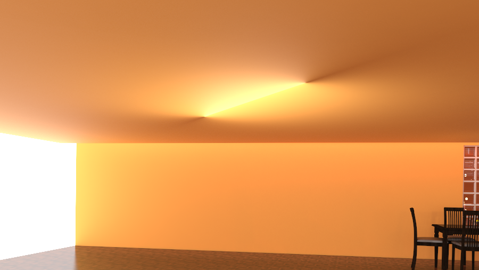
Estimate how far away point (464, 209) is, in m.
5.93
